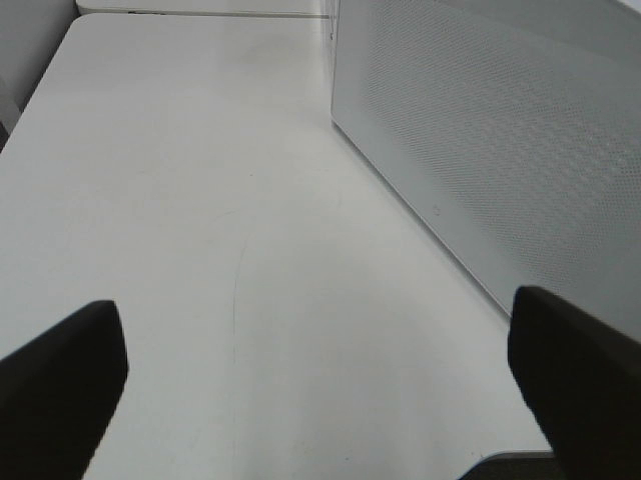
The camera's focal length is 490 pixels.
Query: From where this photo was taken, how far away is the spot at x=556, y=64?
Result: 28.0 centimeters
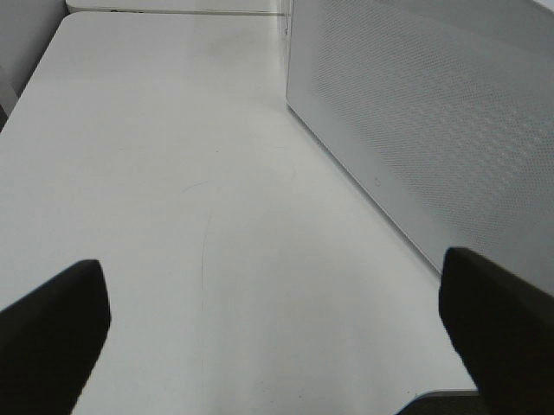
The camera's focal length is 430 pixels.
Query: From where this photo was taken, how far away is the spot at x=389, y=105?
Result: 37.5 centimeters
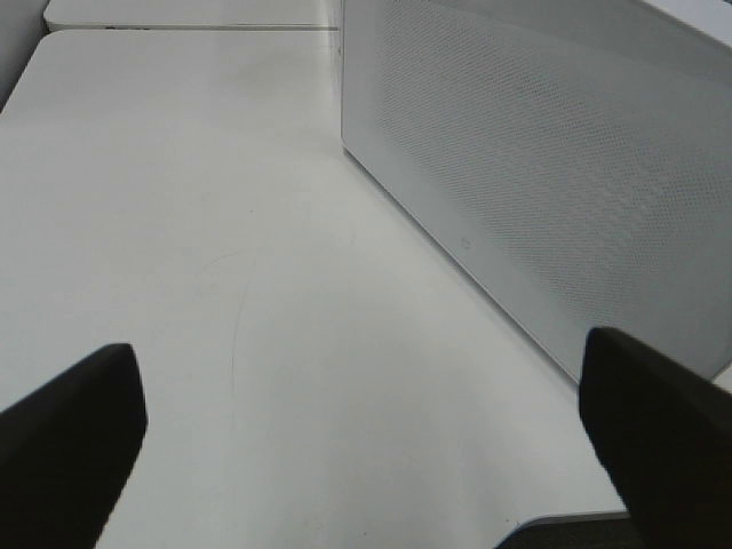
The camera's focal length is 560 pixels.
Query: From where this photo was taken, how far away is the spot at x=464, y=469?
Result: 35.3 centimeters
